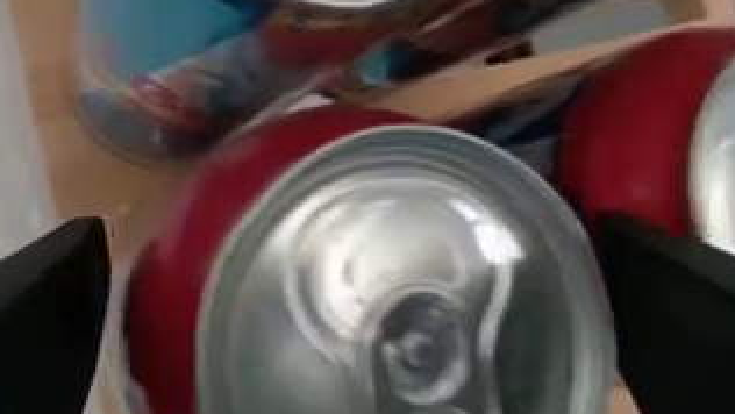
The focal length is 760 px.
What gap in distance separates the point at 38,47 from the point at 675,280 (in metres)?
0.167

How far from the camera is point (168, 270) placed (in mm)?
95

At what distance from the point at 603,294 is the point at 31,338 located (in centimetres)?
7.1

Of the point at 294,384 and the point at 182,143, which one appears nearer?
the point at 294,384

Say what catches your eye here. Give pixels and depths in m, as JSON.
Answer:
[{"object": "red aluminium can", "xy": [384, 333], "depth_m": 0.089}]

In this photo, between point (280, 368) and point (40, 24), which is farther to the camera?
point (40, 24)

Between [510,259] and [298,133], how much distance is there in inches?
1.23

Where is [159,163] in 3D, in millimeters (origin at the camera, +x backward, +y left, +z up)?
(-195, 56, 11)

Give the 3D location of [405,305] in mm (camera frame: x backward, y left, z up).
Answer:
(-90, -4, -11)

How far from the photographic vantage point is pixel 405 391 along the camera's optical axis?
0.090 m

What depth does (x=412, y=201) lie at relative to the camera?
0.312ft

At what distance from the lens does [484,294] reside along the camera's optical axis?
0.096 meters

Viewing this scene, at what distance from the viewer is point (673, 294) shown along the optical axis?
92 millimetres

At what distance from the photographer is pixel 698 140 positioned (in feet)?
0.383

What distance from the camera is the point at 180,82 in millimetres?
117

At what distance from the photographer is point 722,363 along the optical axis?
85mm

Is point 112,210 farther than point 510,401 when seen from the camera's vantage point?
Yes
